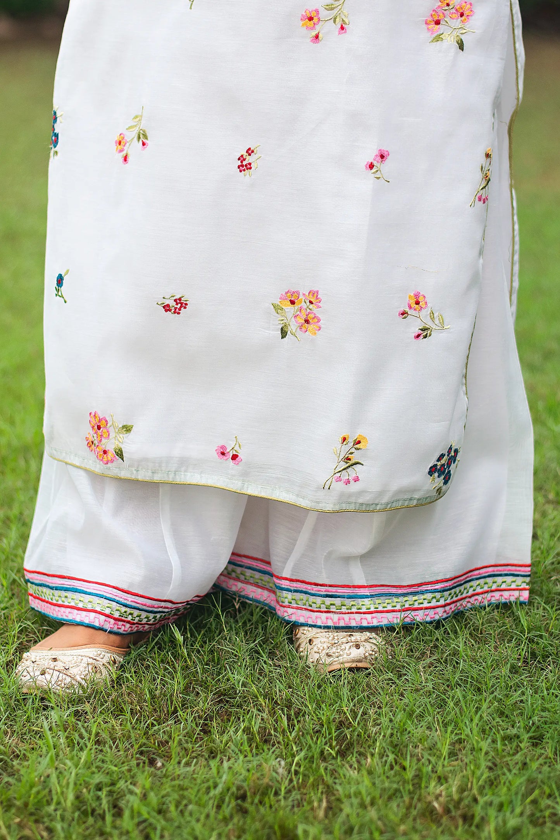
i need the depth for the white palazzo pant
(1) 2.4 m (2) 1.6 m
2
In this picture, how far from the camera is the gold embroidered shoe near (67,668)?
(1) 0.9 m (2) 0.3 m (3) 1.5 m (4) 0.6 m
3
